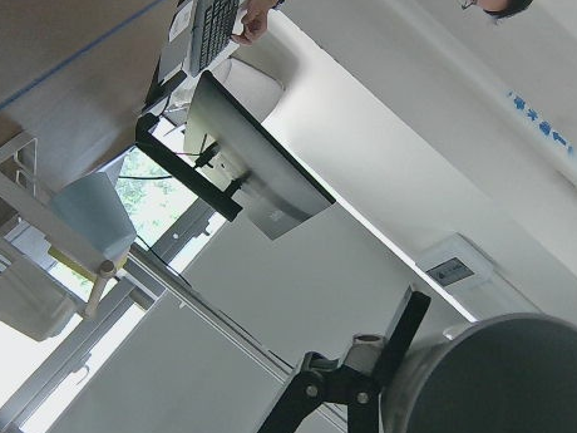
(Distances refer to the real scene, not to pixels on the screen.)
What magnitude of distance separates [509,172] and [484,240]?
1.069 feet

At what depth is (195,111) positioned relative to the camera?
111.5 centimetres

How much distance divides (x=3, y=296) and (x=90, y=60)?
27.6cm

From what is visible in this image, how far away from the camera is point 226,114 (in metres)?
1.028

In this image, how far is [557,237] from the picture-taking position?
2.415m

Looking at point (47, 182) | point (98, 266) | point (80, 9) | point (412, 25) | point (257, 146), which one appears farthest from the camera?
point (412, 25)

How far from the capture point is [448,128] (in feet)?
7.877

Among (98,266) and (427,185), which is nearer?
(98,266)

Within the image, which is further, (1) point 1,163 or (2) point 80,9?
(1) point 1,163

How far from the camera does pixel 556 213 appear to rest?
8.046 feet

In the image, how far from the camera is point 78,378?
8.161ft

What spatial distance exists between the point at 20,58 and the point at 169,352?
6.770 feet

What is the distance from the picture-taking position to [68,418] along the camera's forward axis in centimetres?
227.2

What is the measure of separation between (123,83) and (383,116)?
67.41 inches

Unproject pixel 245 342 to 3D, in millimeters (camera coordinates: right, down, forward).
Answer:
(-100, 292, 1372)

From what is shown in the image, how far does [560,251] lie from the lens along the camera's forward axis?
7.876 ft

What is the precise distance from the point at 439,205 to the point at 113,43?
2084 millimetres

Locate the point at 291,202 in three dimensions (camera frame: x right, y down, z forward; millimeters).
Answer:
(6, -27, 1117)

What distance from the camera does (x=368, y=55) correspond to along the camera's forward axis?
2.380 m

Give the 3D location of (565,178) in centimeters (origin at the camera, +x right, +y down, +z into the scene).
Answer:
(121.9, -16.6, 251.9)

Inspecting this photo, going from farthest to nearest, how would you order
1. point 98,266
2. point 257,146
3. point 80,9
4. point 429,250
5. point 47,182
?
point 429,250 > point 257,146 > point 47,182 > point 98,266 > point 80,9

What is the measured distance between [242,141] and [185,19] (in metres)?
0.232

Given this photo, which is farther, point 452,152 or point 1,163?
point 452,152
